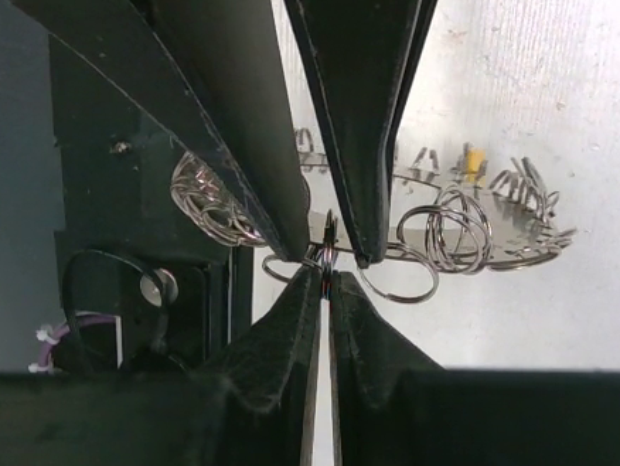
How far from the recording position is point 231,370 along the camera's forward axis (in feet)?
0.27

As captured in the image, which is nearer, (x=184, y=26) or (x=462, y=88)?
(x=184, y=26)

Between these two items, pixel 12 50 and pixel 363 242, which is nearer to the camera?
pixel 363 242

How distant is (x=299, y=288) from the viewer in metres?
0.13

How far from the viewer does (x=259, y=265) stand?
1.345ft

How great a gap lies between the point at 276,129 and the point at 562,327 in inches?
12.52

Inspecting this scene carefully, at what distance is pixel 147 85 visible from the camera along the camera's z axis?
8.6 cm

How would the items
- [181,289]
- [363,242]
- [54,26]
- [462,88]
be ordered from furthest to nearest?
[181,289] → [462,88] → [363,242] → [54,26]

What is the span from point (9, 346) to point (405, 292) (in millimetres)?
339

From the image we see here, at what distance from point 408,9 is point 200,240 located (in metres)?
0.36

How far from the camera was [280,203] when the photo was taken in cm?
11.6

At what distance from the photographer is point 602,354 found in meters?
0.37

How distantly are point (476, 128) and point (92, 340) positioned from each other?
339 millimetres

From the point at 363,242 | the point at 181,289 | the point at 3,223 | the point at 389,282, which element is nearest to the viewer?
the point at 363,242

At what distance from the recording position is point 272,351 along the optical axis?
8.9 centimetres

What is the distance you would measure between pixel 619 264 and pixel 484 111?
0.13 meters

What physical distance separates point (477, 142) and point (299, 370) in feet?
0.97

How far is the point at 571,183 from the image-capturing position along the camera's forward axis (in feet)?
1.12

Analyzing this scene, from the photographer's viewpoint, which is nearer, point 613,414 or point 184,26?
point 613,414

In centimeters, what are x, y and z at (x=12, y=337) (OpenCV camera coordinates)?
(-25.0, 8.8, 48.0)

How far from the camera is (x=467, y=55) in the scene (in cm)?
33.8

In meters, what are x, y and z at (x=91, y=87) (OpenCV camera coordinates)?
(-0.157, -0.105, 0.403)

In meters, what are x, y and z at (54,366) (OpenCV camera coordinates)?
(-0.212, 0.110, 0.475)
